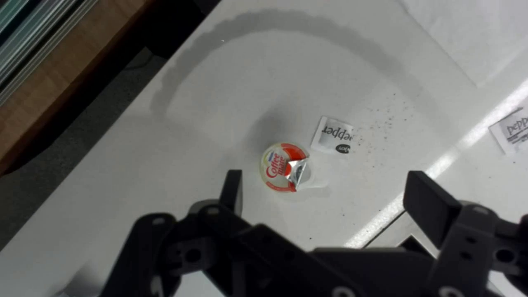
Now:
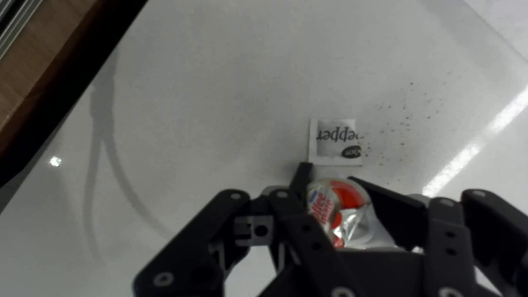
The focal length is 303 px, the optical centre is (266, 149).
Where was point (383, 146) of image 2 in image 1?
[371, 139]
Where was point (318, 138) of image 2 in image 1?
[323, 131]
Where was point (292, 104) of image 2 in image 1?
[307, 103]
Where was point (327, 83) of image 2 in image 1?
[333, 89]
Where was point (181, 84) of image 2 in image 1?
[224, 83]
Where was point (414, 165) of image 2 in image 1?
[393, 154]
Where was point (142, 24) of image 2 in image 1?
[199, 36]
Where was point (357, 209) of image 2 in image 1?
moved
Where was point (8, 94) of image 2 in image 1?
[56, 79]
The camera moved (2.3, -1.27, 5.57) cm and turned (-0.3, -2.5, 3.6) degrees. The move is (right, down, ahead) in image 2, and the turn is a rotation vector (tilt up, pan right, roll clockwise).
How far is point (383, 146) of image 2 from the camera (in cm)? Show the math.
Same point in image 1: (371, 139)
Lens distortion: small
With the camera's turn undone = (371, 139) rotated by (0.3, 2.5, -3.6) degrees = (385, 130)
Disparity in y = 130 - 146 = -16 px
Pixels from centre = 130 - 149 = -19 px
Depth = (focal length × move down - pixels from centre × move ahead) / disparity = (303 × (-1.27) - (-19) × 5.57) / (-16) = (-384.81 - (-105.83)) / (-16) = -278.98 / (-16) = 17.4 cm
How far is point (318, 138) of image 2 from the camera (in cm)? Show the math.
Same point in image 1: (323, 131)
Lens distortion: small
With the camera's turn undone = (323, 131) rotated by (0.3, 2.5, -3.6) degrees = (336, 125)
Disparity in x = 336 - 318 = 18 px
Pixels from centre = 336 - 266 = 70 px
Depth = (focal length × move right - pixels from centre × move ahead) / disparity = (303 × 2.3 - 70 × 5.57) / 18 = (696.9 - 389.9) / 18 = 307 / 18 = 17.1 cm
